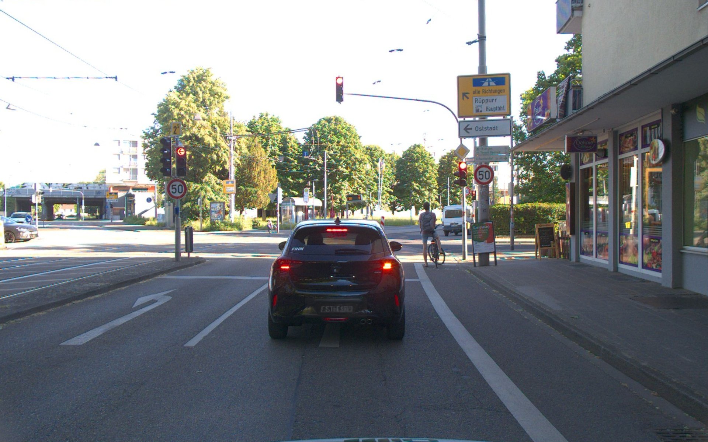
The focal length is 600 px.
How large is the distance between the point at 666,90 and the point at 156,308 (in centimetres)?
883

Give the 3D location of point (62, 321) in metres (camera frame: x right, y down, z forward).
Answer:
(-4.19, 1.40, 8.39)

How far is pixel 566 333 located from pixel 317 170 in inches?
2712

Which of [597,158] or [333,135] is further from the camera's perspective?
[333,135]

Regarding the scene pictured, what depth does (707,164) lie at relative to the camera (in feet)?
35.0

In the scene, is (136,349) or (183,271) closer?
(136,349)

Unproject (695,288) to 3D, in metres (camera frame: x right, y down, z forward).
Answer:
(5.78, 1.17, 10.27)

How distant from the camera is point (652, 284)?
432 inches

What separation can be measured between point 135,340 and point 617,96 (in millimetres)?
8255

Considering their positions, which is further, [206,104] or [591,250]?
[206,104]

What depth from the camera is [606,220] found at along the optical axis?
14987mm

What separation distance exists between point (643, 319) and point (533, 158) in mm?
34386

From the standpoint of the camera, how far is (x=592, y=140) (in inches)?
545

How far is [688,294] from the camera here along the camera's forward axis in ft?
32.1

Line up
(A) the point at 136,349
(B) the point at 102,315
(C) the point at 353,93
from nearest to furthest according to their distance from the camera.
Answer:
(A) the point at 136,349 < (B) the point at 102,315 < (C) the point at 353,93

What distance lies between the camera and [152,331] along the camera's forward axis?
7.80 meters

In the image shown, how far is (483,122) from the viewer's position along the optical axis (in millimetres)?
17496

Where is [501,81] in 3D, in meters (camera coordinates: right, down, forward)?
(4.14, -3.79, 17.43)

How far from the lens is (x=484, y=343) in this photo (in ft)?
23.7

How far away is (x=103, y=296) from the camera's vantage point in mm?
10943

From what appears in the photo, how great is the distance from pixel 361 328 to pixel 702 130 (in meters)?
6.77

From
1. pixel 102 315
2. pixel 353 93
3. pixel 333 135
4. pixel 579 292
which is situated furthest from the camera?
pixel 333 135

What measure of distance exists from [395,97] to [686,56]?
1389 centimetres
